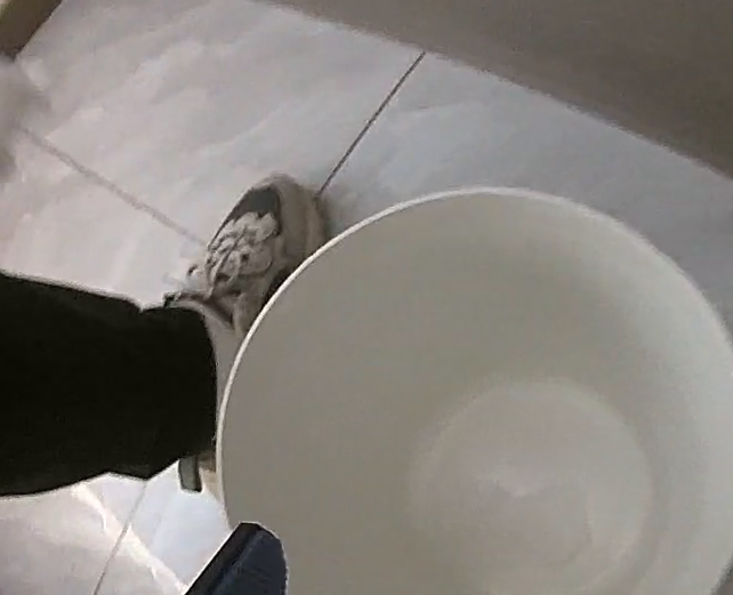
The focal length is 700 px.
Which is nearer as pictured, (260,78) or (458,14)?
(458,14)

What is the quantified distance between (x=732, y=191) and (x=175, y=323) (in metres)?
0.475

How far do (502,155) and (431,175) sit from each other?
0.069m

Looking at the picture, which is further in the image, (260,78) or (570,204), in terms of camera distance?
(260,78)

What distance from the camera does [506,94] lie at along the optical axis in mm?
664

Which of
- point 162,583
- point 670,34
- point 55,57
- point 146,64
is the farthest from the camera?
point 55,57

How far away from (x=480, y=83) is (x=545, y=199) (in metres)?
0.397

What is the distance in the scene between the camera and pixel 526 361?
0.513 m

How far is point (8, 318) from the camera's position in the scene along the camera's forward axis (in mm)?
360

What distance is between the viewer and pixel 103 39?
906mm

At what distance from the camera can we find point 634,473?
19.08 inches

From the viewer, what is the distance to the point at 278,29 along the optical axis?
31.29 inches

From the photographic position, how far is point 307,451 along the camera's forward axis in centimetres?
40.4

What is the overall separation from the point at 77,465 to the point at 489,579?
1.012 feet

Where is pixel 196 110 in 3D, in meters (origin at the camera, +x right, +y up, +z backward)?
(-0.204, 0.213, -0.785)

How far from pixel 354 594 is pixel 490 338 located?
0.204m

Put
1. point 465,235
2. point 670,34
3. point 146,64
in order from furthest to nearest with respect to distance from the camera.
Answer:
point 146,64, point 670,34, point 465,235

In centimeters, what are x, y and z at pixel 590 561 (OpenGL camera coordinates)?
(16.0, -19.7, -48.0)

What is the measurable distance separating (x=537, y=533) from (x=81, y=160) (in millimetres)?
680

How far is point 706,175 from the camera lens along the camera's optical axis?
0.571m

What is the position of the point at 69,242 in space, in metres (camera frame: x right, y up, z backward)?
(-0.356, 0.066, -0.780)

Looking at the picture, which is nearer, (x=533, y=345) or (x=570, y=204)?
(x=570, y=204)

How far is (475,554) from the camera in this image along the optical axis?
0.507 m
